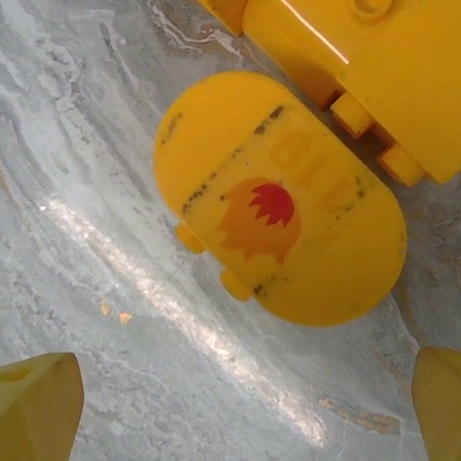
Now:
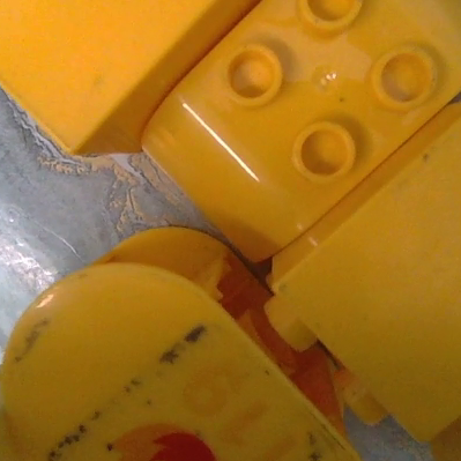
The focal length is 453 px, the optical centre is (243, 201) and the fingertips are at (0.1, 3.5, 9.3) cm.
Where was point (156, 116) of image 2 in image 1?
out of view
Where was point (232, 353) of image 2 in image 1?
[301, 123]
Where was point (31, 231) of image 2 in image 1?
[161, 100]
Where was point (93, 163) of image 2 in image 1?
[205, 47]
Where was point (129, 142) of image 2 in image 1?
[236, 19]
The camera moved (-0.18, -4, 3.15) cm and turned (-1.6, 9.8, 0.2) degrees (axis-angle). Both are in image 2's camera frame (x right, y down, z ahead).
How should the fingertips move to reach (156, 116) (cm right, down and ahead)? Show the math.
In image 1: out of view, so can't triangulate
Depth by eye: about 7.4 cm
Right of the camera = (x - centre x) * depth / focal length = (156 - 243) * 7.4 / 453 = -1.4 cm
Down from the camera = (y - centre y) * depth / focal length = (116 - 201) * 7.4 / 453 = -1.4 cm
Offset = (right, down, depth) - fingertips = (-1.4, -1.4, 7.4) - (0.1, 3.5, 9.3) = (-1.5, -4.9, -1.9) cm
Between the fingers? no
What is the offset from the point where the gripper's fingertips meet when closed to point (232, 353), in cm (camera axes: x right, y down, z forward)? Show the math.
In image 1: (301, 123)
Lens distortion: small
Corrected for the turn = (301, 123) rotated by (1.6, -9.8, -0.2) degrees = (223, 110)
Parallax in y = 110 - 353 = -243 px
Pixels from centre = 110 - 201 = -91 px
Depth = (focal length * move down - pixels from centre * move ahead) / parallax = (453 * (-4) - (-91) * 3.15) / (-243) = (-1812 - (-286.65)) / (-243) = -1525.35 / (-243) = 6.3 cm
Right of the camera = (x - centre x) * depth / focal length = (232 - 243) * 6.3 / 453 = -0.2 cm
Down from the camera = (y - centre y) * depth / focal length = (353 - 201) * 6.3 / 453 = 2.1 cm
Offset = (right, down, depth) - fingertips = (-0.2, 2.1, 6.3) - (0.1, 3.5, 9.3) = (-0.3, -1.4, -3.0) cm
Between the fingers? no
